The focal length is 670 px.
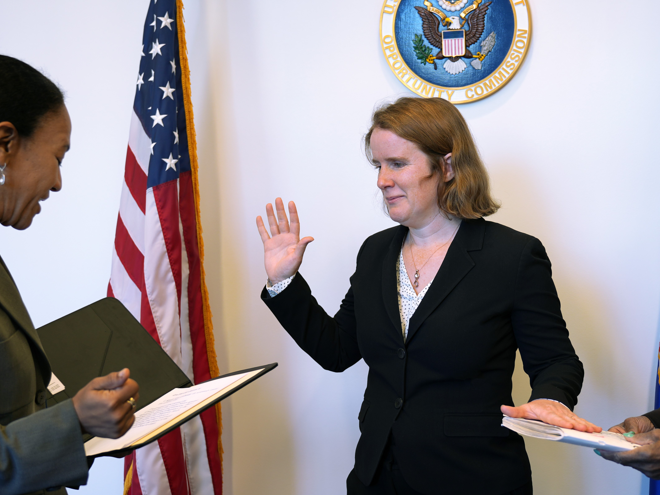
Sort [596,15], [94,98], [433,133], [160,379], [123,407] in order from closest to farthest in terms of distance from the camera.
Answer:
[123,407] → [160,379] → [433,133] → [596,15] → [94,98]

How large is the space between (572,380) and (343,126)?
1.42 meters

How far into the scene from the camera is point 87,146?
2.90 meters

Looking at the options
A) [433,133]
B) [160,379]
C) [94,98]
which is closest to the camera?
[160,379]

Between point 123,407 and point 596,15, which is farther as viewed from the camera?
point 596,15

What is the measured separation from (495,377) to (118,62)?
2.06 m

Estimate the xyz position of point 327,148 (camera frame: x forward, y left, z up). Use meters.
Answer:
(2.71, 0.01, 0.40)

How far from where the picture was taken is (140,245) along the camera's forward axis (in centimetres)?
251

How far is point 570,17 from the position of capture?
2.42 m

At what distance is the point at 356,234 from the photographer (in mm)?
2692

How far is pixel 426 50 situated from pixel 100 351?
5.45 ft

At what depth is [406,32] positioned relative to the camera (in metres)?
2.57

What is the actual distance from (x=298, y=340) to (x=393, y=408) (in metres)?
0.43

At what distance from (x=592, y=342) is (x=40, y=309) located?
229cm

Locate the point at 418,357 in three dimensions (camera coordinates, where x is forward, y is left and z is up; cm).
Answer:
(179, -24, -30)

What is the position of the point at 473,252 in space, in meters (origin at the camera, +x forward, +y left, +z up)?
(1.84, -0.40, -0.01)

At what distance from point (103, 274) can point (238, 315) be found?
61 cm

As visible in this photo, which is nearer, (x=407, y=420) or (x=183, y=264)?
(x=407, y=420)

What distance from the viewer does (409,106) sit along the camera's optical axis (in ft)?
6.34

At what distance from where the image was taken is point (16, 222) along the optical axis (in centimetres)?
137

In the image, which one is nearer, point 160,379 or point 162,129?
point 160,379

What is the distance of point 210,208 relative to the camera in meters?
2.85

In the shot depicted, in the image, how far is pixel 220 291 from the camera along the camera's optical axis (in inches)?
113
